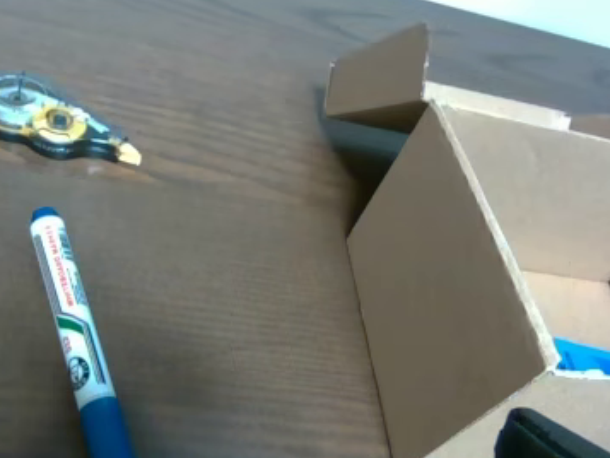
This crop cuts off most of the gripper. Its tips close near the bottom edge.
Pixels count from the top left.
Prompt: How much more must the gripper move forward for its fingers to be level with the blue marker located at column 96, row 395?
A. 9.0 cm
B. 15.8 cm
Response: A

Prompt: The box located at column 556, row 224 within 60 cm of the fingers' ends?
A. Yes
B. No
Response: A

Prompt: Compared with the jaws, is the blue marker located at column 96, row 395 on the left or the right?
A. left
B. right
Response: A

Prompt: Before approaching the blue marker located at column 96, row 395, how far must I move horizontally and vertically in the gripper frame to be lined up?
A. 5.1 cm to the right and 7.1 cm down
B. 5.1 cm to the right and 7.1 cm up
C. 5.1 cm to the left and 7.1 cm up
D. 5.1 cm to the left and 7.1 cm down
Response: D

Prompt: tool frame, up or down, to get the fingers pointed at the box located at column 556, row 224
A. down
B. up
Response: A

